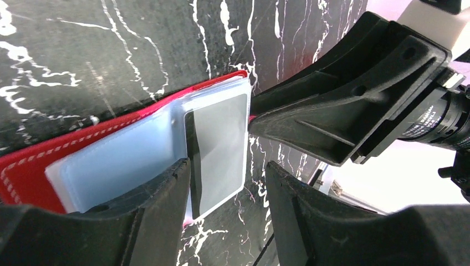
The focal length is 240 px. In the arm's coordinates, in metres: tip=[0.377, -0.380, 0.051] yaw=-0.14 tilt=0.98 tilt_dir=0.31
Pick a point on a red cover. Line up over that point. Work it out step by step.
Red cover: pixel (25, 185)
Where the gripper would land: (204, 153)
Offset right in the image ≈ -0.087 m
Offset up in the image ≈ 0.026 m (as if seen from straight overhead; perspective puts the point's pixel below the landing spot)
Image right, in the arm's axes = (cos(yaw), sin(yaw)) = (cos(-0.14), sin(-0.14)) = (0.990, -0.140)
Image up, in the arm's axes = (-sin(yaw), cos(yaw)) = (0.140, 0.990)
Move = offset right × image right + offset up × image up = -0.087 × (0.990, -0.140) + 0.026 × (0.140, 0.990) = (-0.082, 0.038) m
New position = tip + move = (0.377, -0.380) + (-0.082, 0.038) = (0.295, -0.342) m
Length of the move = √((-0.082)² + 0.038²) = 0.090 m
Lined up already (within 0.02 m)? 0.090 ≥ 0.02, so no
